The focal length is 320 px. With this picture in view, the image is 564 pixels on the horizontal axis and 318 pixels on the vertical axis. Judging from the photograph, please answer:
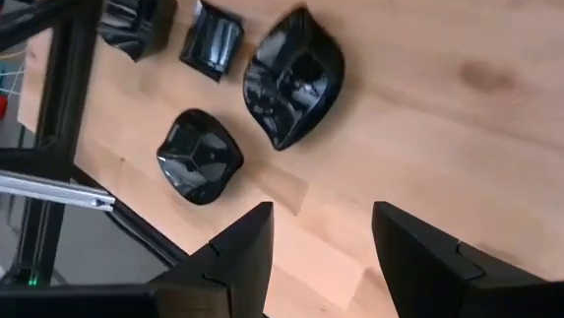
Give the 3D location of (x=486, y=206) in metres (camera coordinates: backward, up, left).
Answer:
(-0.200, -0.031, -0.133)

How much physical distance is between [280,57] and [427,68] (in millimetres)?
109

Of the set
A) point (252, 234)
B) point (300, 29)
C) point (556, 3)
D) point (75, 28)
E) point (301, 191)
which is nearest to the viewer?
point (252, 234)

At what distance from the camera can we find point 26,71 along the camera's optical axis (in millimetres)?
535

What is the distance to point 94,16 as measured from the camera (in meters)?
0.411

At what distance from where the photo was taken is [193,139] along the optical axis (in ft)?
0.998

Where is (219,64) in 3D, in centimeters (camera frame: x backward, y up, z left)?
(-30.0, 8.8, 5.8)

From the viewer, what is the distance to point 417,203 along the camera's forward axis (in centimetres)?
22.3

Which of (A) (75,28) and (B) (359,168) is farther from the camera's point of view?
(A) (75,28)

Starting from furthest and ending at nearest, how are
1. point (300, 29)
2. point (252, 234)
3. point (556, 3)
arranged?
point (300, 29) > point (556, 3) > point (252, 234)

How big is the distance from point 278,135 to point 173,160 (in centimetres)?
12.1

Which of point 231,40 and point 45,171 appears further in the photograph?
point 45,171

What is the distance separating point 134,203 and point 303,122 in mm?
266

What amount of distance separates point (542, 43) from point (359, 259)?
188 millimetres

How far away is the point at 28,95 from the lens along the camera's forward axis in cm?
53.6

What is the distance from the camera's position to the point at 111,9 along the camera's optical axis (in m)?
0.347

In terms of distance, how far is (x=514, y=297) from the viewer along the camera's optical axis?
0.045 m

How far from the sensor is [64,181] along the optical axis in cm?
46.0

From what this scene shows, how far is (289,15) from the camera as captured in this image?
24.8 centimetres

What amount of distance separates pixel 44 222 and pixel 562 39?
63.7cm

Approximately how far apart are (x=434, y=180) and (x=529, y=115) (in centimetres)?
6.8

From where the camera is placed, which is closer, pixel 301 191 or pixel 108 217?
pixel 301 191

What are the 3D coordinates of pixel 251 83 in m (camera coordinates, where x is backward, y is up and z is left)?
(-0.266, 0.063, 0.025)
